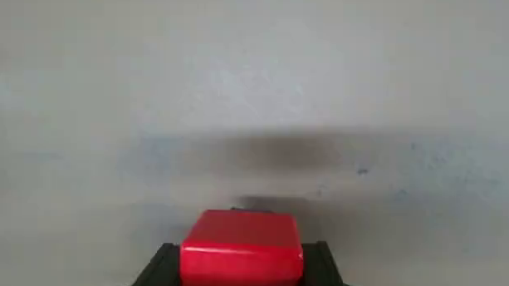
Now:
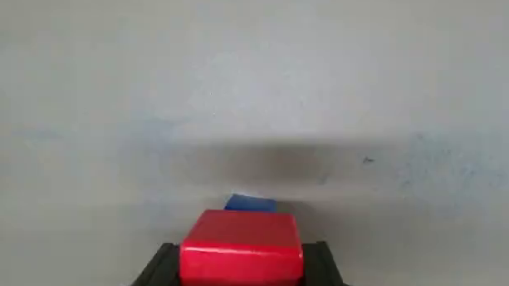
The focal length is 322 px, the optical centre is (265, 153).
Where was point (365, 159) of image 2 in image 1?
[365, 153]
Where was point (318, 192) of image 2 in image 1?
[319, 186]
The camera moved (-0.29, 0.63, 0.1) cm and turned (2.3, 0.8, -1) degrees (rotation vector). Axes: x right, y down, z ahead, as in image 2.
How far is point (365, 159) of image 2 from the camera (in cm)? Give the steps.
In image 1: (365, 153)
Lens distortion: small
Corrected for the turn = (365, 153) rotated by (-2.3, -0.8, 1) degrees = (360, 168)
Parallax in y = 168 - 159 = 9 px, too small to triangulate
Depth: about 22.5 cm
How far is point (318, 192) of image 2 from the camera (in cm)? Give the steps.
In image 1: (319, 186)
Lens distortion: small
Corrected for the turn = (319, 186) rotated by (-2.3, -0.8, 1) degrees = (314, 200)
Parallax in y = 200 - 192 = 8 px, too small to triangulate
Depth: about 22.8 cm
